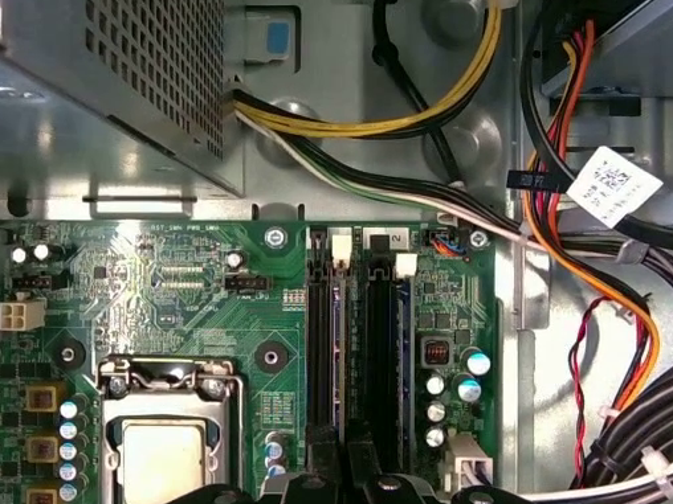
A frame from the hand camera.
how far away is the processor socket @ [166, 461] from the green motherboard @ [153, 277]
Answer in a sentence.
The green motherboard @ [153, 277] and the processor socket @ [166, 461] are 65 mm apart.
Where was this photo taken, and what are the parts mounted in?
It shows the inside of an opened desktop computer, with the parts mounted in a bare metal case.
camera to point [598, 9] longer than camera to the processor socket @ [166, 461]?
No.
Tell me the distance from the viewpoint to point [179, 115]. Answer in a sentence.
The z-distance from the camera to point [179, 115] is 112 mm.
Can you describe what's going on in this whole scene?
A robot gripper reaches in from the bottom edge over a green circuit board inside an open computer case. Memory modules stand in slots near the gripper, with a processor in its metal frame to the left. A perforated metal box sits at the upper left, and bundles of yellow, black, white, orange and red wires run across the top and right side.
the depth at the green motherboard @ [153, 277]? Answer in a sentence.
Judging by eye, the green motherboard @ [153, 277] is 189 mm from the camera.
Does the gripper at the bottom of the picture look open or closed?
The gripper looks closed or nearly closed, with its two dark fingers close together.
